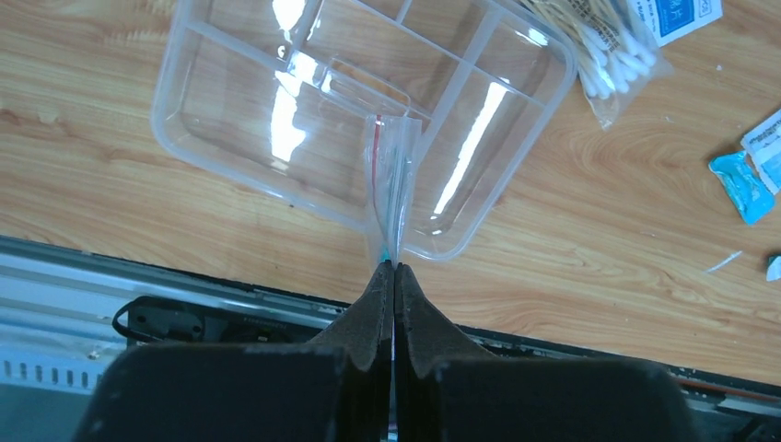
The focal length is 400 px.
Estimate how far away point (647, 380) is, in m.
0.032
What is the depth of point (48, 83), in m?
0.229
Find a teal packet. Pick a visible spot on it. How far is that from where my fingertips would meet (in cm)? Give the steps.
Where the fingertips would meet: at (393, 271), depth ≈ 14.9 cm
Teal packet: at (752, 198), depth ≈ 29.3 cm
Ahead = object depth − fingertip depth = 29.3 − 14.9 = 14.4 cm
Right of the fingertips ≈ 26.6 cm
Down from the fingertips ≈ -3.7 cm
Distance = √(ahead² + right² + down²) = √(14.4² + 26.6² + (-3.7)²) = 30.5 cm
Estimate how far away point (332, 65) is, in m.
0.235
